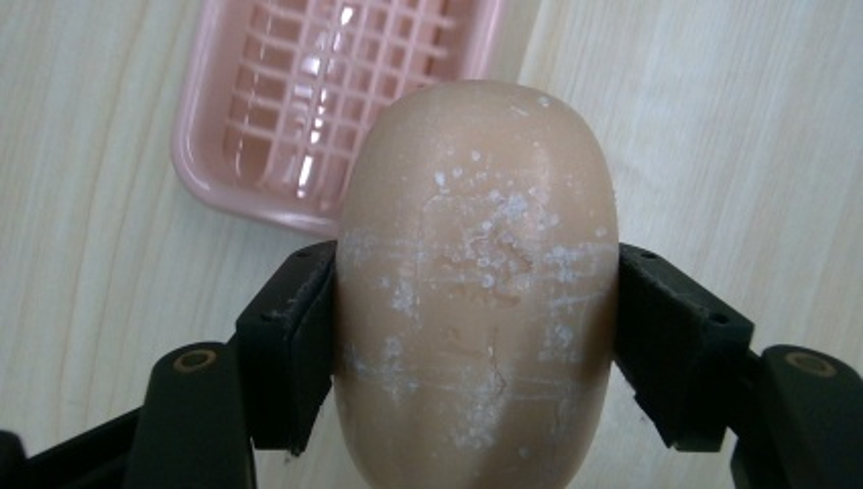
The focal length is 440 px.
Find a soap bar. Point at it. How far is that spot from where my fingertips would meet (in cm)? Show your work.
Where the fingertips would meet: pixel (471, 270), depth ≈ 11.2 cm
Soap bar: pixel (477, 255), depth ≈ 7.2 cm
Ahead = object depth - fingertip depth = 7.2 - 11.2 = -4.0 cm
Right of the fingertips ≈ -0.3 cm
Down from the fingertips ≈ -0.5 cm
Distance = sqrt(ahead^2 + right^2 + down^2) = sqrt((-4.0)^2 + (-0.3)^2 + (-0.5)^2) = 4.0 cm
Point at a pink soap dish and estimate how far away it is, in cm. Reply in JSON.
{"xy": [304, 64], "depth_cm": 15.3}
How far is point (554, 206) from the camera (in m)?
0.074
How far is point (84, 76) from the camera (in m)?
0.158
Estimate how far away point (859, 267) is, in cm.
15.6
